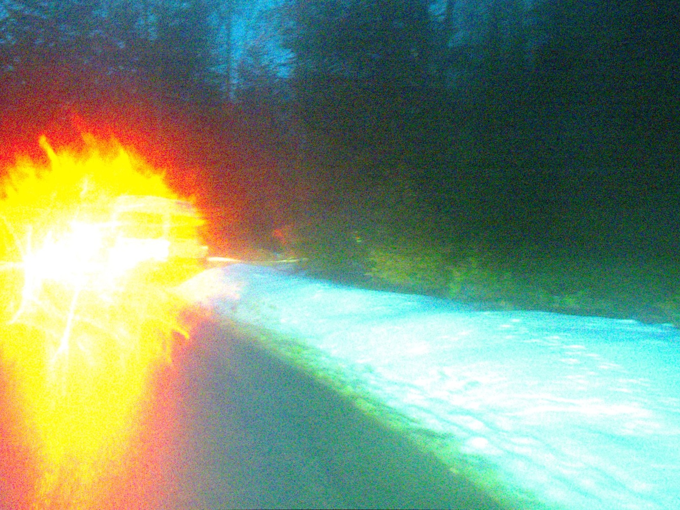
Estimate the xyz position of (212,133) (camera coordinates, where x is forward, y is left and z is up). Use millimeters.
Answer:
(73756, 6484, 6103)

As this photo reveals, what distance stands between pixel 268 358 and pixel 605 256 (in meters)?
5.76

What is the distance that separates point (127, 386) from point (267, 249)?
57.9 meters

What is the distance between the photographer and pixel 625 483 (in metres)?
8.46

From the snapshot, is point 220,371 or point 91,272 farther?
point 91,272

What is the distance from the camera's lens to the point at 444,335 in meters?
15.9

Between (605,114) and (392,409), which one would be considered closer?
(392,409)

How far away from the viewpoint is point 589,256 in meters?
19.8

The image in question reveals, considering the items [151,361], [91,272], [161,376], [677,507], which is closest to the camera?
[677,507]

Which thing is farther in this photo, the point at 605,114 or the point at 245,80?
the point at 245,80

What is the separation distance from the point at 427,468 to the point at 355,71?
25695 mm

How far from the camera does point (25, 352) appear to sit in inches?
694

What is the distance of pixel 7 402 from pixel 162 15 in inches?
2453

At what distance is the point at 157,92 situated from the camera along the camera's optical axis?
241ft

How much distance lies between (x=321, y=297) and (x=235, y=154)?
167 ft

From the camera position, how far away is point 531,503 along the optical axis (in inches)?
317

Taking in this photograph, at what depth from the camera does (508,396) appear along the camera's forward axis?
12.1 meters

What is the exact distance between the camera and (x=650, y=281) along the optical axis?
19.9 metres

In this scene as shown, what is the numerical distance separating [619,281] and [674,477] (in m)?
11.4

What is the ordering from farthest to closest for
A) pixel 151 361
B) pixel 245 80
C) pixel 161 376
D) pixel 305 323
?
pixel 245 80, pixel 305 323, pixel 151 361, pixel 161 376

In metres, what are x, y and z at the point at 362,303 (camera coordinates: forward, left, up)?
(21.40, -0.33, -0.71)

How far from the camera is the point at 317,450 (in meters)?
9.91

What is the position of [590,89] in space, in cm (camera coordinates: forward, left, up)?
(2064, -354, 233)
